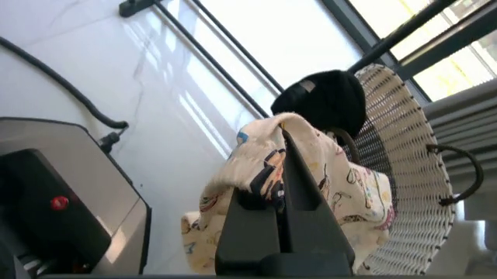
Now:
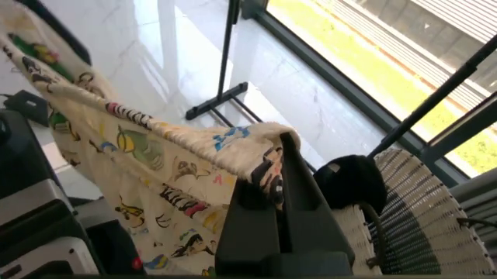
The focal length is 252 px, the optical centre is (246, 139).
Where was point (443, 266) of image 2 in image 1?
[399, 188]
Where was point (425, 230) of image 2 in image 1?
[389, 154]
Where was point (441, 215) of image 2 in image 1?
[410, 140]
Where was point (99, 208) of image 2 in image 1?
out of view
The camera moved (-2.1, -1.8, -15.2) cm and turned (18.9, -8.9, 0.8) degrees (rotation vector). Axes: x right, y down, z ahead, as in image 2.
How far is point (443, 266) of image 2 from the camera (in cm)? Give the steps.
In image 1: (399, 188)
Lens distortion: small
Corrected for the turn = (399, 188) rotated by (-18.9, 8.9, -0.8) degrees = (489, 295)
Shift in x = 489 - 443 = 46 px
Pixels from centre = 489 - 246 = 243 px
Depth = (focal length * move right - pixels from centre * move ahead) / shift = (252 * (-2.1) - 243 * (-15.2)) / 46 = (-529.2 - (-3693.6)) / 46 = 3164.4 / 46 = 68.8 cm
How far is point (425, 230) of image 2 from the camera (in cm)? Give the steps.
In image 1: (389, 154)
Lens distortion: small
Corrected for the turn = (389, 154) rotated by (-18.9, 8.9, -0.8) degrees = (463, 247)
Shift in x = 463 - 425 = 38 px
Pixels from centre = 463 - 246 = 217 px
Depth = (focal length * move right - pixels from centre * move ahead) / shift = (252 * (-2.1) - 217 * (-15.2)) / 38 = (-529.2 - (-3298.4)) / 38 = 2769.2 / 38 = 72.9 cm
